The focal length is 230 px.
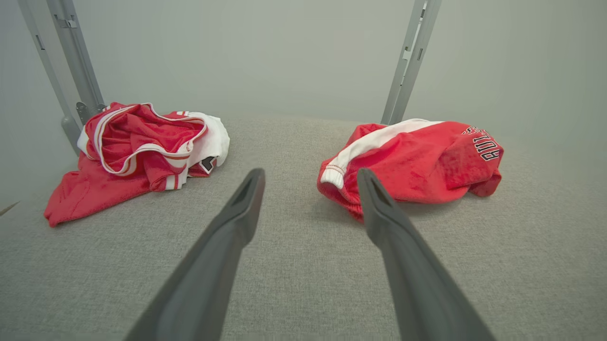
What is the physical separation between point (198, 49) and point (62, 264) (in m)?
0.674

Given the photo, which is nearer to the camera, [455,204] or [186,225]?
[186,225]

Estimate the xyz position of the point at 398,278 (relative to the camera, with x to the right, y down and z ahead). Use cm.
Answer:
(2.7, 3.3, 6.5)

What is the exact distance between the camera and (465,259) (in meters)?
0.222

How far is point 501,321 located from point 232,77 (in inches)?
31.25

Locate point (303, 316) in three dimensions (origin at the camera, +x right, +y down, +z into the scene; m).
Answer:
(0.000, 0.117, 0.175)

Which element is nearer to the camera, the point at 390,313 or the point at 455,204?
the point at 390,313

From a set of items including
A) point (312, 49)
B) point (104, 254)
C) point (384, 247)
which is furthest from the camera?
point (312, 49)

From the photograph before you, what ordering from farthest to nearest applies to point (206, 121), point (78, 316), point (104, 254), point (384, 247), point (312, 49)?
point (312, 49)
point (206, 121)
point (104, 254)
point (78, 316)
point (384, 247)

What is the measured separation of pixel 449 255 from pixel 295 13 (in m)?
0.694

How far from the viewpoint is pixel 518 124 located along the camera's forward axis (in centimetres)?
85.1

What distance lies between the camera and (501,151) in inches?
10.85

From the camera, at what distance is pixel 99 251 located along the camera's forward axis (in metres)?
0.198

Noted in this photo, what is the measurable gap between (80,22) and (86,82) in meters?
0.176

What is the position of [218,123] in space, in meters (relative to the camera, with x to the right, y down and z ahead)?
(-0.125, -0.060, 0.340)

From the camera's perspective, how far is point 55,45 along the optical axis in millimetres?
613

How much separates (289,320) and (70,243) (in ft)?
0.684

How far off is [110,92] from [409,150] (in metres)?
0.929

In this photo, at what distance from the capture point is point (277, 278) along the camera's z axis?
0.639 feet

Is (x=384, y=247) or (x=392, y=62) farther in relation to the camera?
(x=392, y=62)

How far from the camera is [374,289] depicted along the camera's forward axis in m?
0.195

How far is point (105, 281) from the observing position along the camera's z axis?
0.588 feet

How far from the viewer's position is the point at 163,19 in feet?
2.109
